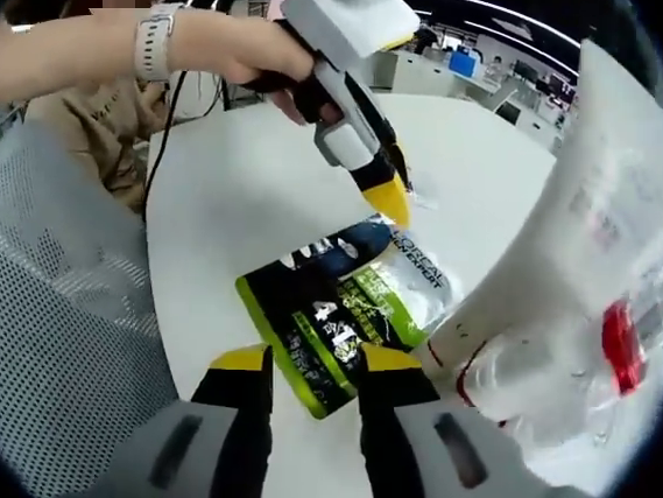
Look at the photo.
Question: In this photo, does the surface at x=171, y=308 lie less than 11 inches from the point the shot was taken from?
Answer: Yep.

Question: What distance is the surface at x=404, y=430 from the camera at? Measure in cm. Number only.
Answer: 5.3

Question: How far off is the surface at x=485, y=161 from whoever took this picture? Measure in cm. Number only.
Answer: 37.4

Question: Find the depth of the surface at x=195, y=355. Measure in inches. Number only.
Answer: 5.3

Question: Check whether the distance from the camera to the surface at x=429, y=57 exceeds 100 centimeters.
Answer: Yep.

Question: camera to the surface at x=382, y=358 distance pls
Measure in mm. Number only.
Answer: 96

